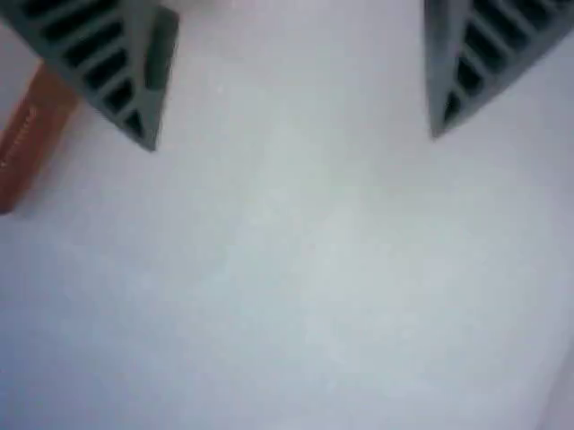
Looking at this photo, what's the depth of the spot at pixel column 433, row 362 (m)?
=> Somewhere near 0.182 meters.
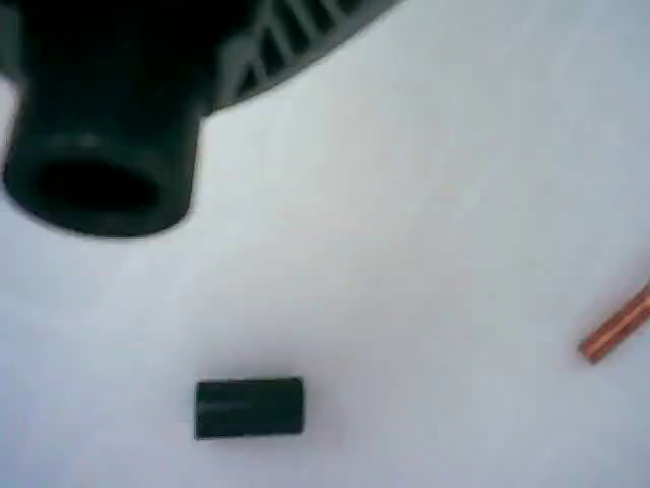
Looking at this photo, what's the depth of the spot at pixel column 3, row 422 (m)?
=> Somewhere near 0.298 meters.
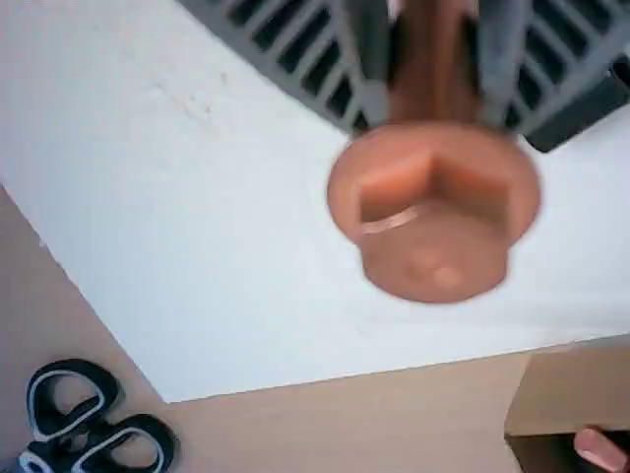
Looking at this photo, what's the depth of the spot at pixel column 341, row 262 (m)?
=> Somewhere near 0.339 meters.
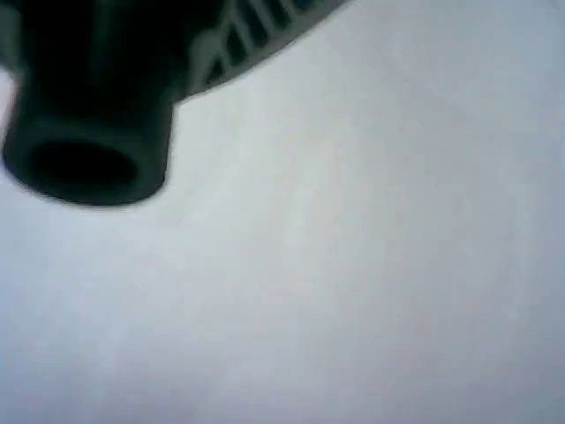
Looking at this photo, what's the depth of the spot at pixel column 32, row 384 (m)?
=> Somewhere near 0.251 meters.
